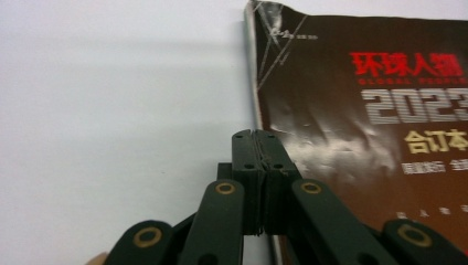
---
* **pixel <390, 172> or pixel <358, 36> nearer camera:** pixel <390, 172>
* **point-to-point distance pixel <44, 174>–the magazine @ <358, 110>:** 159 mm
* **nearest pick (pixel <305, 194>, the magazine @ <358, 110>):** pixel <305, 194>
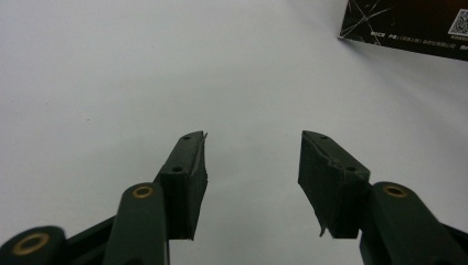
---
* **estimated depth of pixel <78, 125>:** 152 mm
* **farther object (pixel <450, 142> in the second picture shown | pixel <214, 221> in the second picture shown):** pixel <450, 142> in the second picture shown
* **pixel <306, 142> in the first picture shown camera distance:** 124 mm
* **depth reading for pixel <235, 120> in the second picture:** 171 mm
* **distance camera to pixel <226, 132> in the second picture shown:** 166 mm
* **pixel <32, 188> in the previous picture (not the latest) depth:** 102 mm
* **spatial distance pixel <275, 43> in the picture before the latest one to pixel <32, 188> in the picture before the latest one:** 140 mm
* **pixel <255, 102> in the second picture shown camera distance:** 180 mm
